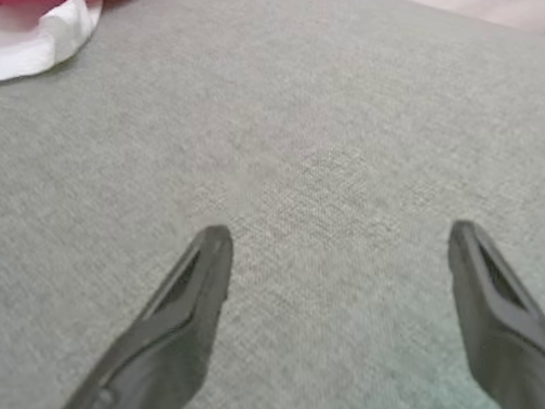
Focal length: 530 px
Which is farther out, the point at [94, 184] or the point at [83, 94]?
point at [83, 94]

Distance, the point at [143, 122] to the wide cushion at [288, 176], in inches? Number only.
2.6

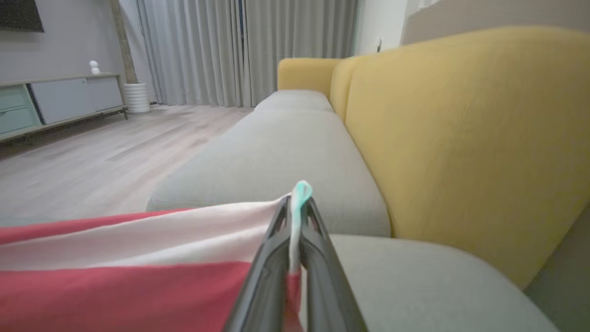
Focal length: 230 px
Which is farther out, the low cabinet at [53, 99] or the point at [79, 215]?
low cabinet at [53, 99]

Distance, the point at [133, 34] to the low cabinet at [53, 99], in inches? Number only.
73.2

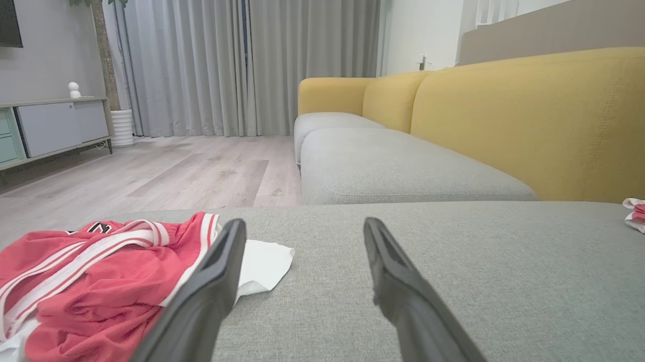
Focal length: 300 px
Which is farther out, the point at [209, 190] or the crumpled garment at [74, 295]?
point at [209, 190]

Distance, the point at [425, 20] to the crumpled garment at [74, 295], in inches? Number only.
106.3

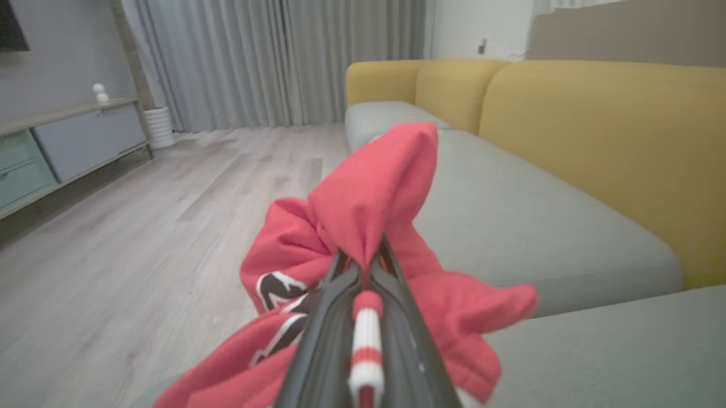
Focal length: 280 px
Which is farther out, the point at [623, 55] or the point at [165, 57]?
point at [165, 57]

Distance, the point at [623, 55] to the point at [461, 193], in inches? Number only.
35.8

